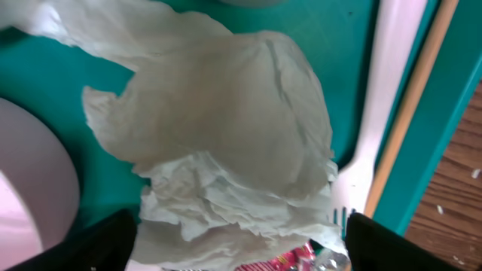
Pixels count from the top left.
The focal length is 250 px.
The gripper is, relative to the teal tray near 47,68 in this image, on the right.
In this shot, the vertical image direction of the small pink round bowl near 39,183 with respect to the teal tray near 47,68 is down.
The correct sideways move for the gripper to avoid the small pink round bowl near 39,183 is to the right.
